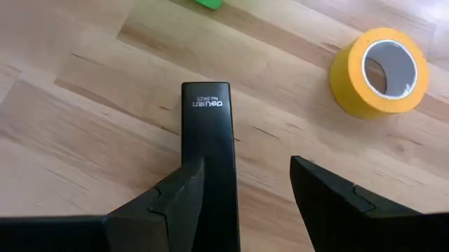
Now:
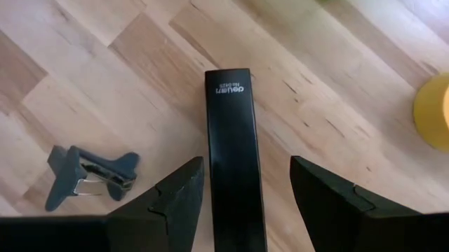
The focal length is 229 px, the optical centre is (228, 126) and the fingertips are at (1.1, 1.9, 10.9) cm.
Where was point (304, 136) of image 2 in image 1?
[239, 152]
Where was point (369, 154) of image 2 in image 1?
[308, 146]
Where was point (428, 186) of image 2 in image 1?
[370, 156]
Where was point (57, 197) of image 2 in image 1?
out of view
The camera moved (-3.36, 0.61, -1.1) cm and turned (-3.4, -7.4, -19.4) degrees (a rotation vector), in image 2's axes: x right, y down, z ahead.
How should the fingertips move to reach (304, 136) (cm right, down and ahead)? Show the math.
Match in image 1: (239, 152)
Lens distortion: small
Corrected for the turn = (239, 152) rotated by (3.4, 7.4, 19.4) degrees = (261, 146)
Shift in x = 261 − 304 = -43 px
Pixels from centre = 261 − 228 = 33 px
Depth = (focal length × move right − pixels from centre × move ahead) / shift = (229 × (-3.36) − 33 × (-1.1)) / (-43) = (-769.44 − (-36.3)) / (-43) = -733.14 / (-43) = 17.0 cm
Right of the camera = (x − centre x) × depth / focal length = (304 − 228) × 17.0 / 229 = 5.6 cm
Down from the camera = (y − centre y) × depth / focal length = (136 − 126) × 17.0 / 229 = 0.7 cm
Offset = (right, down, depth) − fingertips = (5.6, 0.7, 17.0) − (1.1, 1.9, 10.9) = (4.5, -1.2, 6.1) cm
Between the fingers? no
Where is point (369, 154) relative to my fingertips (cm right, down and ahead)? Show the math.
Match in image 1: (308, 146)
Lens distortion: small
Corrected for the turn = (308, 146) rotated by (3.4, 7.4, 19.4) degrees = (332, 165)
Shift in x = 332 − 369 = -37 px
Pixels from centre = 332 − 228 = 104 px
Depth = (focal length × move right − pixels from centre × move ahead) / shift = (229 × (-3.36) − 104 × (-1.1)) / (-37) = (-769.44 − (-114.4)) / (-37) = -655.04 / (-37) = 17.7 cm
Right of the camera = (x − centre x) × depth / focal length = (369 − 228) × 17.7 / 229 = 10.9 cm
Down from the camera = (y − centre y) × depth / focal length = (154 − 126) × 17.7 / 229 = 2.2 cm
Offset = (right, down, depth) − fingertips = (10.9, 2.2, 17.7) − (1.1, 1.9, 10.9) = (9.8, 0.3, 6.8) cm
Between the fingers? no
